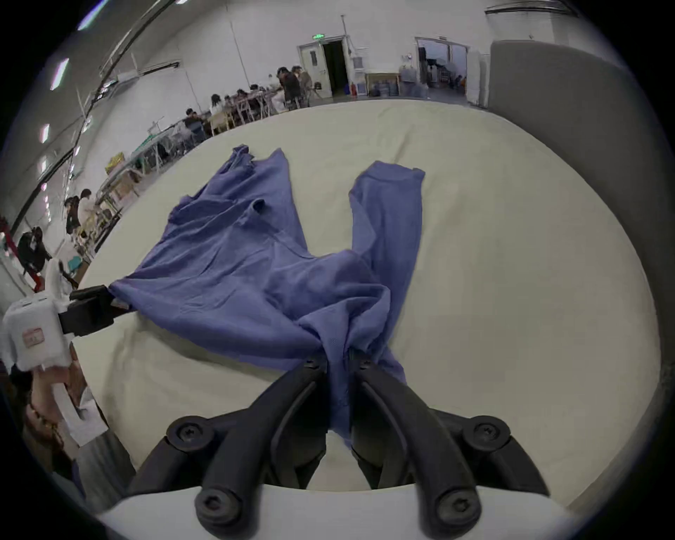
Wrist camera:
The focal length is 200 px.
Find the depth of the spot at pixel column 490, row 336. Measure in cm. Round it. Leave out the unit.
12
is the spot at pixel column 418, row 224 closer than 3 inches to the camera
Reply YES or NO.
NO
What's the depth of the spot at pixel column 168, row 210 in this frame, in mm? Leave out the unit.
383
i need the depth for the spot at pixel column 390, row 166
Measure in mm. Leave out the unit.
282
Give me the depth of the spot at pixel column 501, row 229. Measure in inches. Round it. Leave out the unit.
7
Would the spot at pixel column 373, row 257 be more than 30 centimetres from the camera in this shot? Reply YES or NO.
NO
